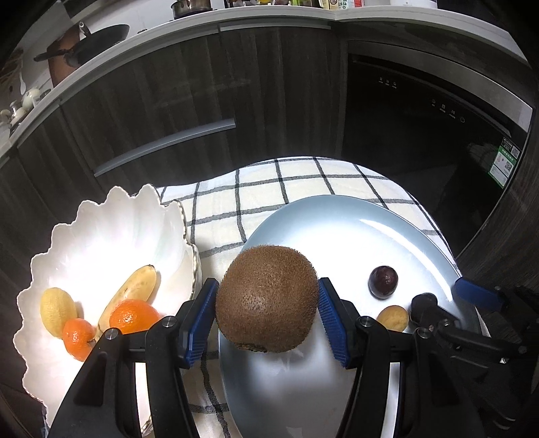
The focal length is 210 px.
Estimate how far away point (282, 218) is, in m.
0.213
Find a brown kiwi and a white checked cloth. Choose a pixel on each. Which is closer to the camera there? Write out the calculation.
Brown kiwi: at (266, 300), depth ≈ 9.2 cm
White checked cloth: at (225, 207), depth ≈ 26.3 cm
Depths: 9.2 < 26.3
Answer: brown kiwi
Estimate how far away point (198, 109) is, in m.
0.569
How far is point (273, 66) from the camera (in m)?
0.514
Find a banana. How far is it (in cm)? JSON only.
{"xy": [139, 286], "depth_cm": 16.6}
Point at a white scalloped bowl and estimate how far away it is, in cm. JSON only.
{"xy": [117, 236], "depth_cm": 22.3}
